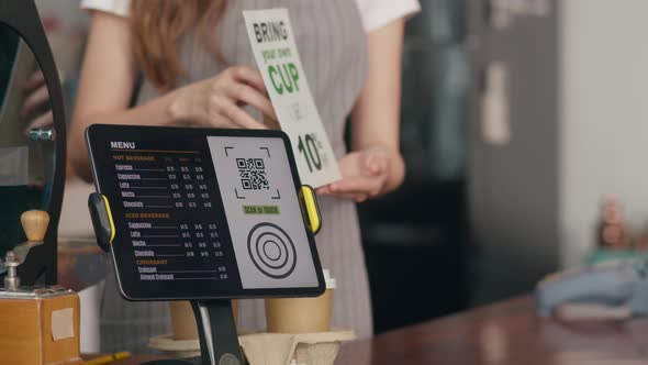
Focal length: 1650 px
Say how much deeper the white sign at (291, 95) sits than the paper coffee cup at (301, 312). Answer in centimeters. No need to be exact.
32 centimetres
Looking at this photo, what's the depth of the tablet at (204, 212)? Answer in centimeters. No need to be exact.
186 centimetres
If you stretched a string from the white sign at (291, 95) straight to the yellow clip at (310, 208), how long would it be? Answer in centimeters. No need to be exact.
36 centimetres
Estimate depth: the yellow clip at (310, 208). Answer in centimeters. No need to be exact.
193 centimetres
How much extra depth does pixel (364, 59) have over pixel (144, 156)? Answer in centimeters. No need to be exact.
89 centimetres
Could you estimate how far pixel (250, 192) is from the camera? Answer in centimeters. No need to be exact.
191 centimetres
